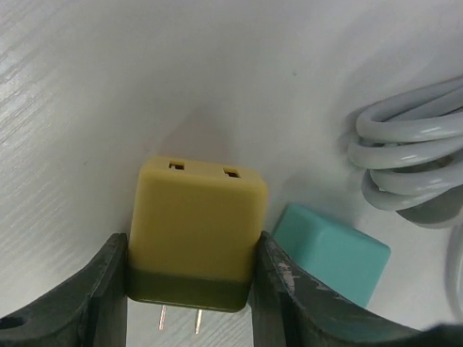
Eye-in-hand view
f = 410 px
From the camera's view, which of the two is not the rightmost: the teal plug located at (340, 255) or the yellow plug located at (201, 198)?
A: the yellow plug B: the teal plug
A
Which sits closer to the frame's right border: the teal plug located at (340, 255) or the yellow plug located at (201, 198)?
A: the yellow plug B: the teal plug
B
